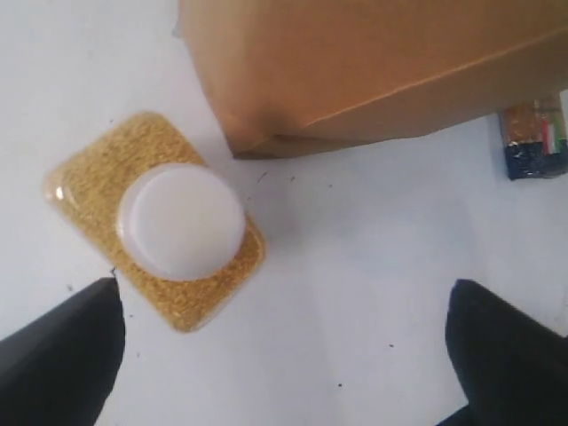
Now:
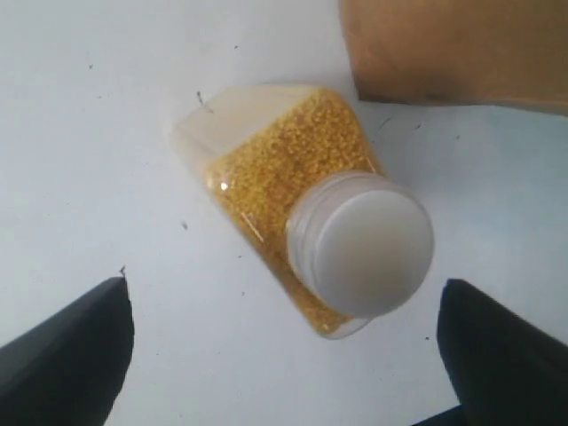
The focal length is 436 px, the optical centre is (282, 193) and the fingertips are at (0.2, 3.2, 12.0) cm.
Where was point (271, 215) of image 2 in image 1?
[109, 215]
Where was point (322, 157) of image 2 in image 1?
[151, 162]
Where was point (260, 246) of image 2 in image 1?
[103, 246]
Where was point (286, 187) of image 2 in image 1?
[120, 189]
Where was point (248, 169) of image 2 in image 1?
[83, 175]
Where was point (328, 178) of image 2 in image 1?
[149, 170]
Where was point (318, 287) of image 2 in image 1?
[145, 254]
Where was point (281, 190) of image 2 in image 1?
[116, 192]
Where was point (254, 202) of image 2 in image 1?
[92, 205]
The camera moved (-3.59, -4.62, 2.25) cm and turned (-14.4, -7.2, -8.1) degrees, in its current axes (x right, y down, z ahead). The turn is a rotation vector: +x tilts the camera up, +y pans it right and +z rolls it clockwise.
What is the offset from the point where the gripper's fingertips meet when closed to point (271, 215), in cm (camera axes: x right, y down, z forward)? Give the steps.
Same point in image 1: (109, 215)
Lens distortion: small
Without the rotation = (109, 215) rotated by (14.4, 7.2, 8.1) degrees = (173, 85)
Shift in y = 85 - 215 = -130 px
Pixels from centre = 85 - 193 = -108 px
Depth = (focal length × move down - pixels from centre × move ahead) / shift = (436 × (-4.62) - (-108) × 2.25) / (-130) = (-2014.32 - (-243)) / (-130) = -1771.32 / (-130) = 13.6 cm
Right of the camera = (x - centre x) × depth / focal length = (271 - 282) × 13.6 / 436 = -0.3 cm
Down from the camera = (y - centre y) × depth / focal length = (215 - 193) × 13.6 / 436 = 0.7 cm
From the fingertips = (right, down, depth) - fingertips = (-0.3, 0.7, 13.6) - (0.2, 3.2, 12.0) = (-0.5, -2.5, 1.6) cm
Would the fingertips close on that exact spot? no
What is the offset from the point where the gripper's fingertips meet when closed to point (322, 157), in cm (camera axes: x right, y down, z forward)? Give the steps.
Same point in image 1: (151, 162)
Lens distortion: small
Without the rotation = (151, 162) rotated by (14.4, 7.2, 8.1) degrees = (217, 35)
Shift in y = 35 - 157 = -122 px
Pixels from centre = 35 - 193 = -158 px
Depth = (focal length × move down - pixels from centre × move ahead) / shift = (436 × (-4.62) - (-158) × 2.25) / (-122) = (-2014.32 - (-355.5)) / (-122) = -1658.82 / (-122) = 13.6 cm
Right of the camera = (x - centre x) × depth / focal length = (322 - 282) × 13.6 / 436 = 1.2 cm
Down from the camera = (y - centre y) × depth / focal length = (157 - 193) × 13.6 / 436 = -1.1 cm
From the fingertips = (right, down, depth) - fingertips = (1.2, -1.1, 13.6) - (0.2, 3.2, 12.0) = (1.0, -4.3, 1.6) cm
Would the fingertips close on that exact spot? no
